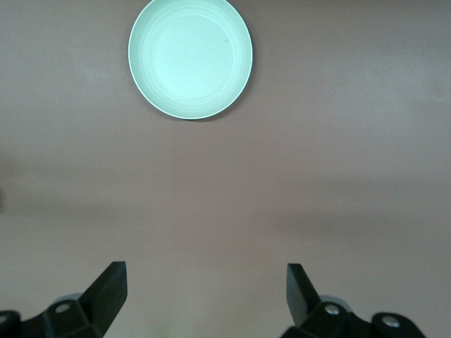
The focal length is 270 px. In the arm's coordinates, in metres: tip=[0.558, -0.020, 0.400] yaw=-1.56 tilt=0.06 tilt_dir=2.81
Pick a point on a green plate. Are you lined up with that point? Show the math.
Green plate: at (191, 58)
Where the gripper would land: (224, 165)
Gap right in the picture ≈ -0.059 m
Gap up in the picture ≈ 0.209 m
Picture right, in the arm's axes = (cos(yaw), sin(yaw)) = (cos(-1.56), sin(-1.56)) = (0.011, -1.000)
Picture up, in the arm's axes = (-sin(yaw), cos(yaw)) = (1.000, 0.011)
Move = gap right × picture right + gap up × picture up = -0.059 × (0.011, -1.000) + 0.209 × (1.000, 0.011) = (0.208, 0.061) m
New position = tip + move = (0.558, -0.020) + (0.208, 0.061) = (0.766, 0.041) m
Length of the move = √(0.208² + 0.061²) = 0.217 m
Lined up (within 0.02 m)? 0.217 ≥ 0.02, so no
